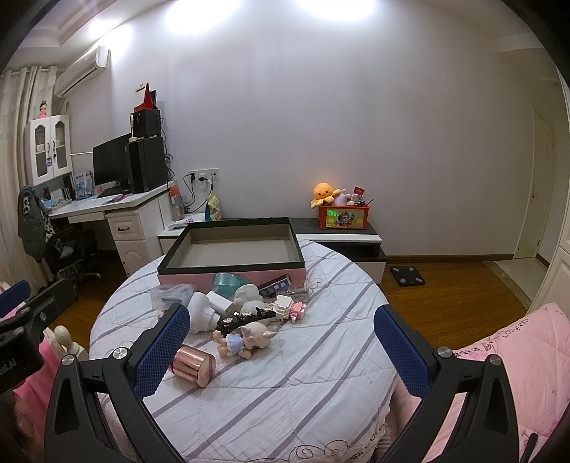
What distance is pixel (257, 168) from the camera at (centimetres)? 149.3cm
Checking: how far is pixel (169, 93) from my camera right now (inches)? 48.2in
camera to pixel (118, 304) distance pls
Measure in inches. 13.4in
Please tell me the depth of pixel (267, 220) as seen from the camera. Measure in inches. 23.3in
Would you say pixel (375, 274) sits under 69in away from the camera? yes
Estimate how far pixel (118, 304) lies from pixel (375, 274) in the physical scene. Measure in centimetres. 140.5cm
